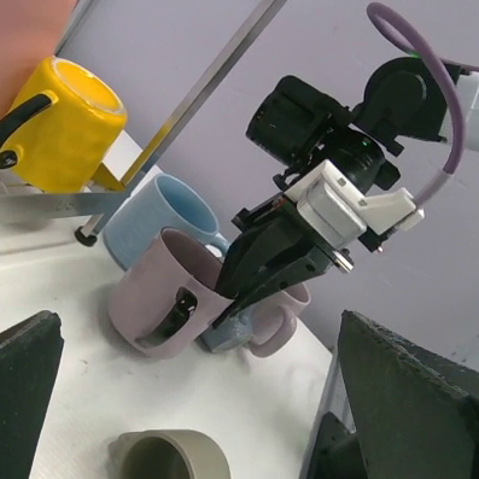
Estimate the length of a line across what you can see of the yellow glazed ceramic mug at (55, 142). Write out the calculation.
Real size: about 10.9 cm
Opposite edges: (29, 182), (98, 79)
Size in pixels = sqrt((98 - 29)^2 + (182 - 79)^2) = 124 px
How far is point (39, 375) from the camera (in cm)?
12.9
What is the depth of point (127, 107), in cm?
83.2
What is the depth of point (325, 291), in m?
0.77
